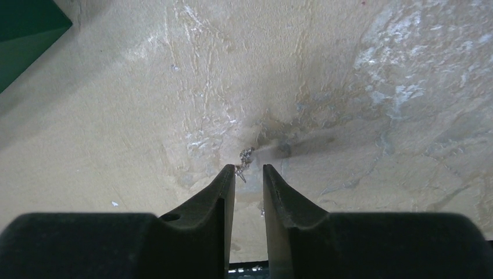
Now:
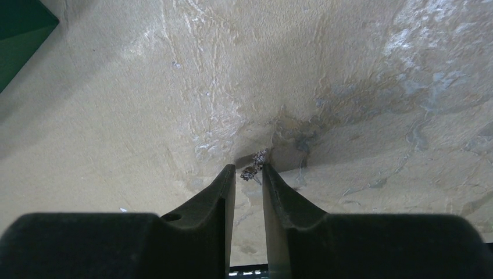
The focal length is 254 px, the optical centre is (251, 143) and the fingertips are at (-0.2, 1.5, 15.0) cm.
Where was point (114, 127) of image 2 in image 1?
[113, 122]
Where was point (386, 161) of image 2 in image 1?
[358, 163]
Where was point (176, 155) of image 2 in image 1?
[169, 151]
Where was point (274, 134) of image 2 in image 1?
[259, 134]
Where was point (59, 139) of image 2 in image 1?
[60, 132]
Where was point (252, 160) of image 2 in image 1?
[239, 158]
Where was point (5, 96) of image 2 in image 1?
[13, 88]
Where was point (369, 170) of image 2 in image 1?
[343, 170]
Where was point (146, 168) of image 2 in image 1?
[140, 163]
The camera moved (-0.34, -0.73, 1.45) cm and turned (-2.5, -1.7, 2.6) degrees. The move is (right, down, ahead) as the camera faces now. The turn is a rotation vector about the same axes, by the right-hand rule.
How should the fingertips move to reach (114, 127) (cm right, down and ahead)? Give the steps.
Match in image 1: (113, 122)
Lens distortion: small
Without the rotation = (113, 122) rotated by (2.5, 1.7, -2.6) degrees = (121, 117)
Disparity in y = 117 - 127 = -10 px
Pixels from centre = 117 - 143 = -26 px
Depth = (focal length × move down - pixels from centre × move ahead) / disparity = (254 × (-0.73) - (-26) × 1.45) / (-10) = (-185.42 - (-37.7)) / (-10) = -147.72 / (-10) = 14.8 cm
Right of the camera = (x - centre x) × depth / focal length = (114 - 251) × 14.8 / 254 = -8.0 cm
Down from the camera = (y - centre y) × depth / focal length = (127 - 143) × 14.8 / 254 = -0.9 cm
From the fingertips = (right, down, depth) - fingertips = (-8.0, -0.9, 14.8) - (-0.2, 1.5, 15.0) = (-7.8, -2.4, -0.2) cm
If I closed now, would that point be between the fingertips? no
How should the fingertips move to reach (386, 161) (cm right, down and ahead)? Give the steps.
Match in image 1: (358, 163)
Lens distortion: small
Without the rotation = (358, 163) rotated by (2.5, 1.7, -2.6) degrees = (367, 147)
Disparity in x = 367 - 386 = -19 px
Pixels from centre = 367 - 251 = 116 px
Depth = (focal length × move right - pixels from centre × move ahead) / disparity = (254 × (-0.34) - 116 × 1.45) / (-19) = (-86.36 - 168.2) / (-19) = -254.56 / (-19) = 13.4 cm
Right of the camera = (x - centre x) × depth / focal length = (386 - 251) × 13.4 / 254 = 7.1 cm
Down from the camera = (y - centre y) × depth / focal length = (161 - 143) × 13.4 / 254 = 0.9 cm
From the fingertips = (right, down, depth) - fingertips = (7.1, 0.9, 13.4) - (-0.2, 1.5, 15.0) = (7.3, -0.6, -1.6) cm
If I closed now, would that point be between the fingertips? no
